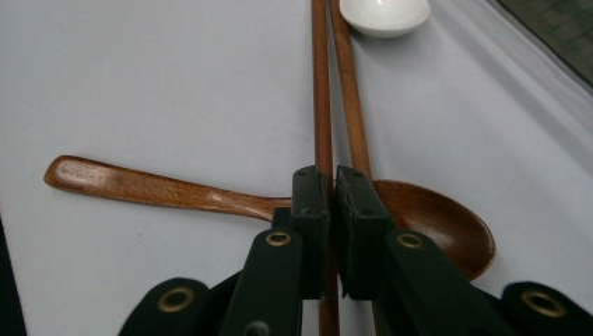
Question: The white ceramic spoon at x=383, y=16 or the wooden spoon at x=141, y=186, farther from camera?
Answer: white ceramic spoon

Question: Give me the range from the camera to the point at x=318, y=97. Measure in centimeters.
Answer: 11.7

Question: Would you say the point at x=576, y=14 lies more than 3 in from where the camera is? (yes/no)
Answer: yes

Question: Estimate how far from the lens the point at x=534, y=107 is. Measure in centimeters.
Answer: 13.9

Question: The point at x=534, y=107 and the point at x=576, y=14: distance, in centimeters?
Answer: 4.0

